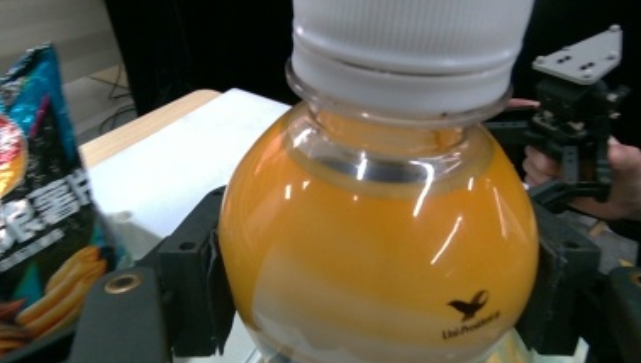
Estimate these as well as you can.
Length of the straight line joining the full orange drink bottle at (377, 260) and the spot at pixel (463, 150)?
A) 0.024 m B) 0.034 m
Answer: A
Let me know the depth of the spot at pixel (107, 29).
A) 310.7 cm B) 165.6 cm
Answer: B
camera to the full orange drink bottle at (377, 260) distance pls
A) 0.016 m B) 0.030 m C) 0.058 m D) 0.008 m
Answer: C
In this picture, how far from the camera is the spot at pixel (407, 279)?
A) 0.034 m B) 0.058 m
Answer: B
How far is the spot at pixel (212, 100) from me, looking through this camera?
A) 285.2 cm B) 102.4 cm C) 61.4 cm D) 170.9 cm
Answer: C
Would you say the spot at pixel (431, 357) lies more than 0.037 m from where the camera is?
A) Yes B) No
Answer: A
